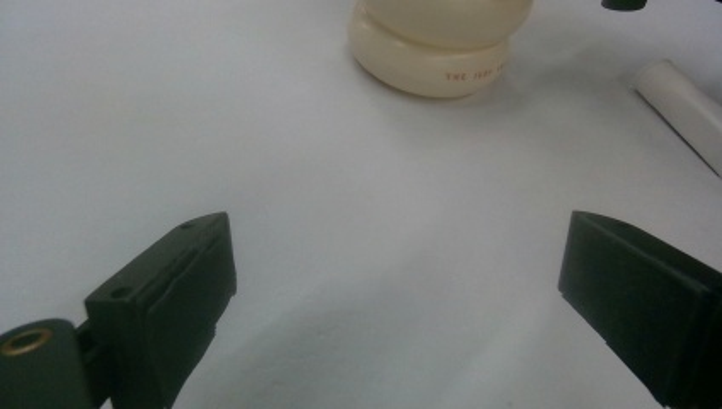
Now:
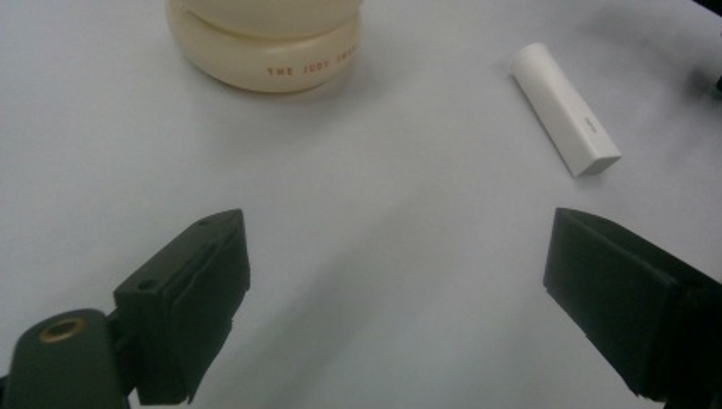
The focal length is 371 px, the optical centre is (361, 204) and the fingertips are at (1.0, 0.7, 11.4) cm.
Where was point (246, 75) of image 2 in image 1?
[407, 77]
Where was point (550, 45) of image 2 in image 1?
[677, 62]
